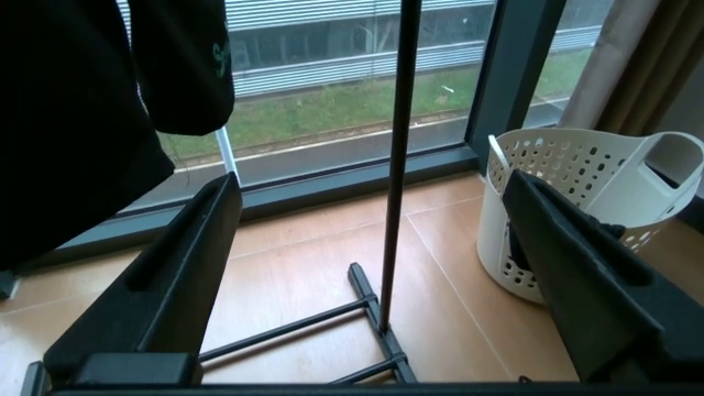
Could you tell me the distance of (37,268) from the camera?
3.234ft

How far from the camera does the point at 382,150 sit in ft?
4.019

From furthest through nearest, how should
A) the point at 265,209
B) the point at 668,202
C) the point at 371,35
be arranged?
the point at 265,209 > the point at 371,35 > the point at 668,202

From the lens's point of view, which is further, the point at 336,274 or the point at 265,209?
the point at 265,209

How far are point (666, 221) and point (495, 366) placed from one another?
450 millimetres

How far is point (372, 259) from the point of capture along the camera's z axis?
1006mm

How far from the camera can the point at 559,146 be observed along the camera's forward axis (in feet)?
3.128

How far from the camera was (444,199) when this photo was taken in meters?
1.180

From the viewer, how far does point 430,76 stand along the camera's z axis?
109.5 centimetres

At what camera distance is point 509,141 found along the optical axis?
92.9 cm

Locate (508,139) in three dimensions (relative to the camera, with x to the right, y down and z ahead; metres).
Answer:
(0.415, -0.148, 0.922)

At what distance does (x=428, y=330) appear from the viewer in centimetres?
84.4

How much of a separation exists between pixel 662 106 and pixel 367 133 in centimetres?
89.2

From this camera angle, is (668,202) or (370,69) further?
(370,69)

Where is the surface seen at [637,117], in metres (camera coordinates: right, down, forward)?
(0.827, -0.226, 1.013)

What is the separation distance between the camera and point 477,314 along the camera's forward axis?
2.875 ft

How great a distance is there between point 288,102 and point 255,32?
20.2cm

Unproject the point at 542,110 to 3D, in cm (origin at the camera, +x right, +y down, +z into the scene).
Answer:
(70.2, -30.9, 128.2)

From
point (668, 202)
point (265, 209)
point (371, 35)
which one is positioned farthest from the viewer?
point (265, 209)

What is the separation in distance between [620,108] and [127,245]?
1446 millimetres

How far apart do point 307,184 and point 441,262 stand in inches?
18.75

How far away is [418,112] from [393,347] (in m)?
0.729
